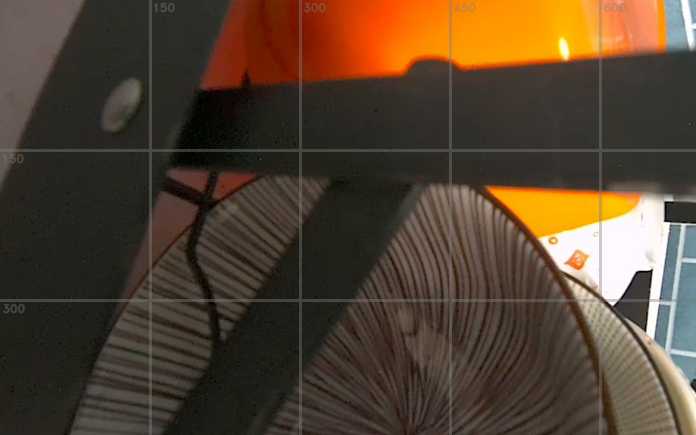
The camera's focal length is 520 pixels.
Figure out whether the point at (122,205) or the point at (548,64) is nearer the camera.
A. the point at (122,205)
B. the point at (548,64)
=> B. the point at (548,64)
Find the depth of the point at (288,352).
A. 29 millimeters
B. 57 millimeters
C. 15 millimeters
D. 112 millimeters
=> B. 57 millimeters
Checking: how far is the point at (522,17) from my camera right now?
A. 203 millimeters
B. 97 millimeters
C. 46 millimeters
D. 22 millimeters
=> B. 97 millimeters
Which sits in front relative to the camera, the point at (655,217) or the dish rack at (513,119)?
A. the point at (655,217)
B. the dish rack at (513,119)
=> B. the dish rack at (513,119)
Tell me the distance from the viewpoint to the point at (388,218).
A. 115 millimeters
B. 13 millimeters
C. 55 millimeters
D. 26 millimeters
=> C. 55 millimeters
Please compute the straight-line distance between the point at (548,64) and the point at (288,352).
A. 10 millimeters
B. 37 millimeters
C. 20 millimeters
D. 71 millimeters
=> B. 37 millimeters
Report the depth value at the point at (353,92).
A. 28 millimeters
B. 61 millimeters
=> B. 61 millimeters
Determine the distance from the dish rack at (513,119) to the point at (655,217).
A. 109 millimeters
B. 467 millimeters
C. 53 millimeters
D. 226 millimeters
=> D. 226 millimeters
